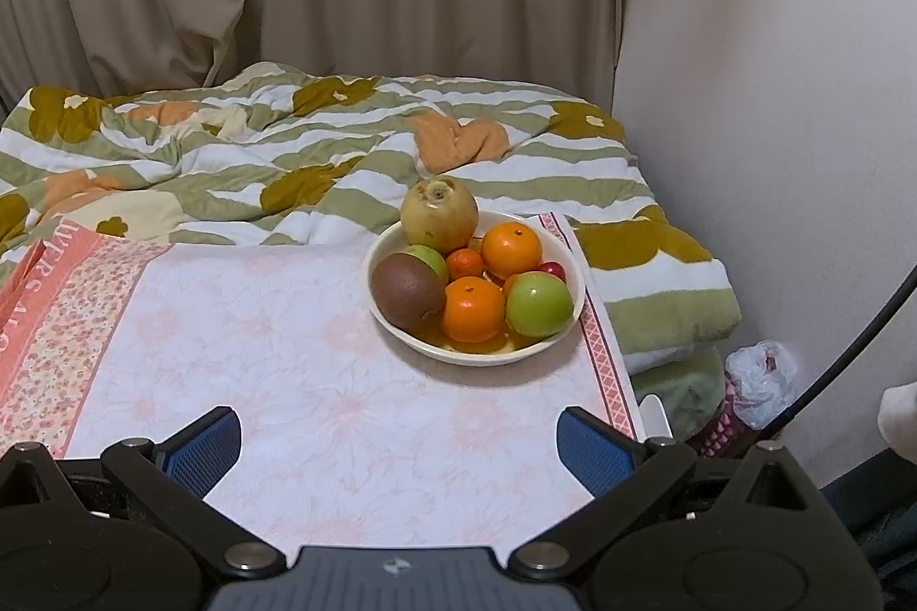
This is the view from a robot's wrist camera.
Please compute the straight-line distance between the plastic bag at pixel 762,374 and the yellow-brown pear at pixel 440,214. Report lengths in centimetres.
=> The distance is about 66.6 cm.
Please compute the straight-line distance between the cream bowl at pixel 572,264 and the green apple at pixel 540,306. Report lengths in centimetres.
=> The distance is about 10.1 cm.
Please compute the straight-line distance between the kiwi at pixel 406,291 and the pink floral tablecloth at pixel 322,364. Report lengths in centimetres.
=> The distance is about 9.7 cm.
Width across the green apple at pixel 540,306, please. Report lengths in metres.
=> 0.054 m
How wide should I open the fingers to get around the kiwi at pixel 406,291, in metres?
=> Looks like 0.051 m.
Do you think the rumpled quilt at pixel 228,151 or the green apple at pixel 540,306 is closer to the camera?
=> Going with the green apple.
